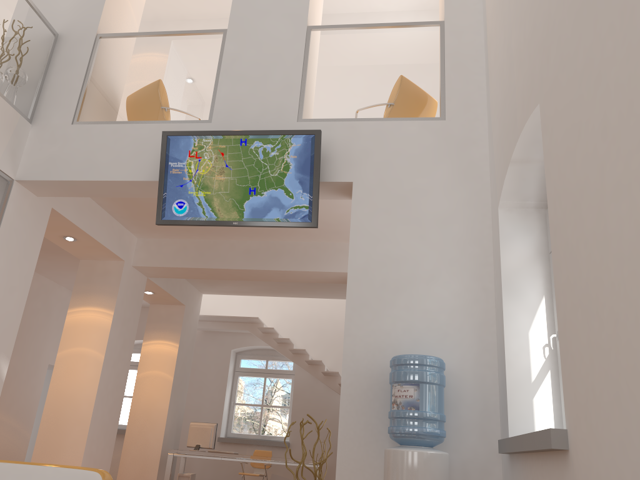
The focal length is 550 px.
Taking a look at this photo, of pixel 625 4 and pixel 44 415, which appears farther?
pixel 44 415

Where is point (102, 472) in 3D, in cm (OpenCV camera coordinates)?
(-120, 128, 306)

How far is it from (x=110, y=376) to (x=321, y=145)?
4.20 metres

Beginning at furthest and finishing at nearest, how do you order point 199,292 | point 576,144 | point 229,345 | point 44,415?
point 229,345, point 199,292, point 44,415, point 576,144

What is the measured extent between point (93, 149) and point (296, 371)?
6548 millimetres

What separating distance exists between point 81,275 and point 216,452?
357cm

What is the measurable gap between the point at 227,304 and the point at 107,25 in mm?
6417

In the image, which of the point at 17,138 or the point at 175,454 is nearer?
the point at 17,138

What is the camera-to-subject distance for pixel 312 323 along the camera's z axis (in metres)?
10.8

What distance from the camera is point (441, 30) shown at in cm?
516

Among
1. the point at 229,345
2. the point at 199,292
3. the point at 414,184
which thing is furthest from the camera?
the point at 229,345

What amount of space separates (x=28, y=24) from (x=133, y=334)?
400 cm

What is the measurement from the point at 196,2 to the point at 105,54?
319cm

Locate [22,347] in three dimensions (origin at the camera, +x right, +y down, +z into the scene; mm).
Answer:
(-4949, 1785, 9231)

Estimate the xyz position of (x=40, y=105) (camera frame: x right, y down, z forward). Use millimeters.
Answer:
(-2740, -1316, 5443)

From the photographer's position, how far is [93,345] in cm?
684

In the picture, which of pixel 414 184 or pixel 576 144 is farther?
pixel 414 184

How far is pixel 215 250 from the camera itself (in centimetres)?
733

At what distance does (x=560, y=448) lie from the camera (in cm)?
228

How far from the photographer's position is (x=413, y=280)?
4295 millimetres

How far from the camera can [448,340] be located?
409cm

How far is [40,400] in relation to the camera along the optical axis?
10.6m

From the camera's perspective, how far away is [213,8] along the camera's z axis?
8.38m
